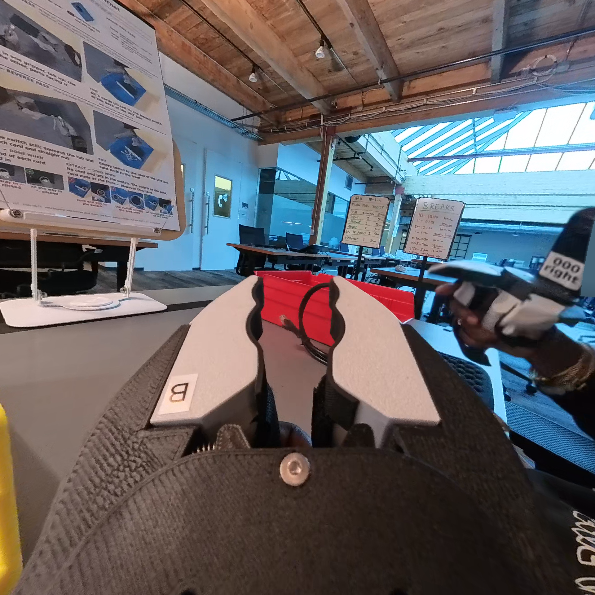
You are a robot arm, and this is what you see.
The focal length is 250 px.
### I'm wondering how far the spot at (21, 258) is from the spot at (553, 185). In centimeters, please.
754.1 cm.

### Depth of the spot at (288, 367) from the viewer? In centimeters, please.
36.0 cm.

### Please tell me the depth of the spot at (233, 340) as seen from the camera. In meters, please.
0.085 m.

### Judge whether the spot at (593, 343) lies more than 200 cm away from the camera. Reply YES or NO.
YES.

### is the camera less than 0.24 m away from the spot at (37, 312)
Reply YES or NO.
NO.

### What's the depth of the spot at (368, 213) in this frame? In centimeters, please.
162.1 cm.

